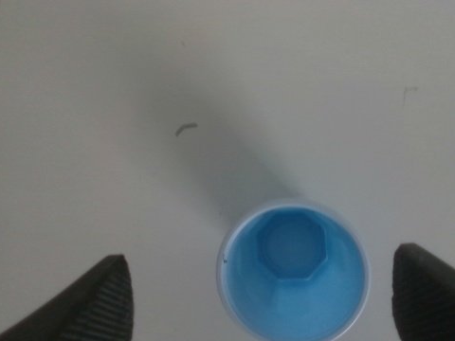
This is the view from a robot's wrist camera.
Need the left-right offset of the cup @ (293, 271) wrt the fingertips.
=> Right 0.02 meters
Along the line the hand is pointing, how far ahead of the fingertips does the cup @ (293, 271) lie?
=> 0.13 meters
